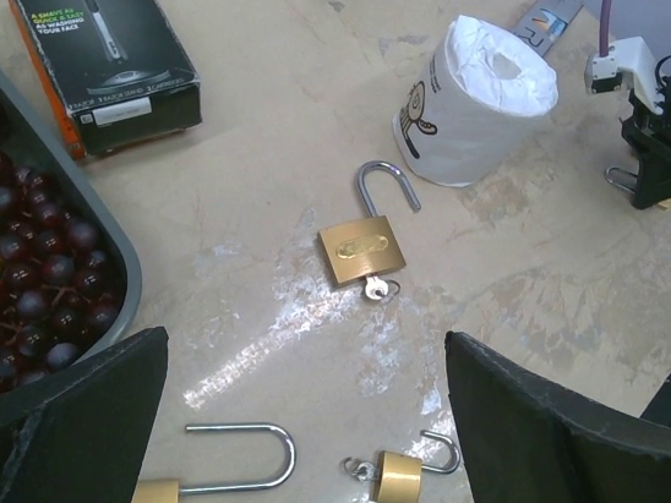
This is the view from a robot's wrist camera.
**what is distance of the spot at pixel (120,305) to the camera
Measure in metres.**
Around 0.314 m

**Determine the distance from the spot at pixel (481,50) to the spot at pixel (403,382). Measure in metres.**
Around 0.280 m

**what depth is the spot at pixel (217,136) at
Measure in metres.**
Around 0.437 m

**More than 0.15 m between the camera and the spot at pixel (142,126)?**
Yes

**What distance separates the spot at pixel (63,204) from the camera (metres)?**
Around 0.335 m

**Depth-wise, the spot at pixel (514,222) or the spot at pixel (403,382): which comes first?**
The spot at pixel (403,382)

**Let me know the depth of the spot at pixel (481,50). Measure in metres.**
Around 0.396 m

